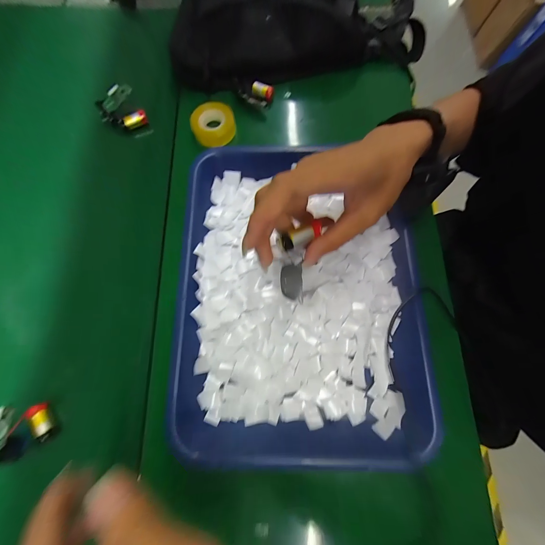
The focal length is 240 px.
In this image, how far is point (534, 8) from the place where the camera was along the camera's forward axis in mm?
1201

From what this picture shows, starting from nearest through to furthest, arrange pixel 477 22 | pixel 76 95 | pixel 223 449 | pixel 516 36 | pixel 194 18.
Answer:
pixel 223 449, pixel 194 18, pixel 76 95, pixel 516 36, pixel 477 22

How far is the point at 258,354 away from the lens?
25.3 cm

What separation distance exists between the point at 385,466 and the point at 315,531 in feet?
0.411

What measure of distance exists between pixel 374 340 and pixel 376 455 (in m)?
0.101

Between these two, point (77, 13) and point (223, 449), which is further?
point (77, 13)

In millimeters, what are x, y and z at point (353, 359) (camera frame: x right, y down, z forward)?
(86, 93, 255)

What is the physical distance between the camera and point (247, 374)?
0.253 m

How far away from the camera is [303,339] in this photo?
0.256 metres

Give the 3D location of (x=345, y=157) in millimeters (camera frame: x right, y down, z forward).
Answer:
(47, -74, 155)

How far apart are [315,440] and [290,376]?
0.197 ft

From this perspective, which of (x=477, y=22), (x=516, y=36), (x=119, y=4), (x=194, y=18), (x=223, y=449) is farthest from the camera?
(x=477, y=22)

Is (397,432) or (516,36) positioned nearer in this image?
(397,432)

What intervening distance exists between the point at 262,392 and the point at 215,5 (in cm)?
49.9

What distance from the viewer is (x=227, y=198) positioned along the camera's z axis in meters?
0.299

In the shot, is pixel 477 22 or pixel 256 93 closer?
pixel 256 93

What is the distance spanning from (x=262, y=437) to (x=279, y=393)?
41mm

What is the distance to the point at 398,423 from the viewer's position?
23.4 centimetres

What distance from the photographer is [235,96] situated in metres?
0.325

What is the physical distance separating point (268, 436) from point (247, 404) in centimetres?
3.6

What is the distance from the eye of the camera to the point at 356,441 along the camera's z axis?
0.225 metres

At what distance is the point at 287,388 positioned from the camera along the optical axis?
0.808 ft

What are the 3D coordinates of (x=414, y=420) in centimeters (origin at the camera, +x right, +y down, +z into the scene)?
(13.6, 14.1, 22.8)
